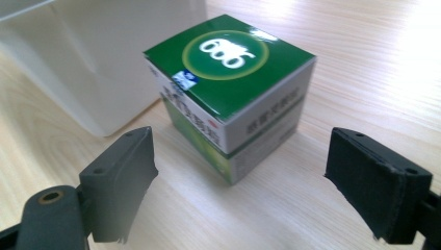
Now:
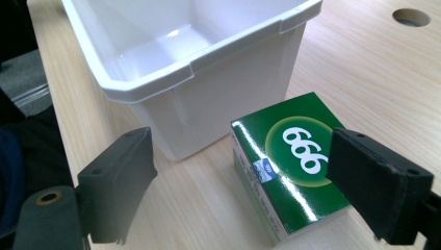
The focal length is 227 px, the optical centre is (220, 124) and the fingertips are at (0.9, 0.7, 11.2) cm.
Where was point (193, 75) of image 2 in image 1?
out of view
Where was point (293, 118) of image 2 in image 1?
[209, 34]
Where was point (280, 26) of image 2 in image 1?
out of view
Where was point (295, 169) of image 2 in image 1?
[218, 69]
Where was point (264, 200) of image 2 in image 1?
[194, 109]
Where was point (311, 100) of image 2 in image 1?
[225, 19]
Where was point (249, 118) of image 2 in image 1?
[162, 45]
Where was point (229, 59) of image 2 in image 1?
out of view
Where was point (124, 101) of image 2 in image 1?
out of view
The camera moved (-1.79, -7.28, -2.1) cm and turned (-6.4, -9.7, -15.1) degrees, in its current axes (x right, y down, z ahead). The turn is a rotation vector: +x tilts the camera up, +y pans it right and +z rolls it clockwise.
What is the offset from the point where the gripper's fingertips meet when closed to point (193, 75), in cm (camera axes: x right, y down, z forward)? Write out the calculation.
In image 1: out of view, so can't triangulate
Estimated depth ≈ 15.0 cm
Right of the camera = (x − centre x) × depth / focal length = (193 − 220) × 15.0 / 227 = -1.8 cm
Down from the camera = (y − centre y) × depth / focal length = (75 − 124) × 15.0 / 227 = -3.2 cm
Offset = (right, down, depth) − fingertips = (-1.8, -3.2, 15.0) − (0.9, 0.7, 11.2) = (-2.7, -3.9, 3.8) cm
Between the fingers? no
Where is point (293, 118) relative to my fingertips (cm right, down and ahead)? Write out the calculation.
In image 1: (209, 34)
Lens distortion: small
With the camera's turn undone = (209, 34) rotated by (6.4, 9.7, 15.1) degrees = (277, 7)
Parallax in y = 7 − 118 = -111 px
Pixels from centre = 7 − 124 = -117 px
Depth = (focal length × move down − pixels from centre × move ahead) / parallax = (227 × (-7.28) − (-117) × (-2.1)) / (-111) = (-1652.56 − 245.7) / (-111) = -1898.26 / (-111) = 17.1 cm
Right of the camera = (x − centre x) × depth / focal length = (293 − 220) × 17.1 / 227 = 5.5 cm
Down from the camera = (y − centre y) × depth / focal length = (118 − 124) × 17.1 / 227 = -0.5 cm
Offset = (right, down, depth) − fingertips = (5.5, -0.5, 17.1) − (0.9, 0.7, 11.2) = (4.6, -1.2, 5.9) cm
Between the fingers? no
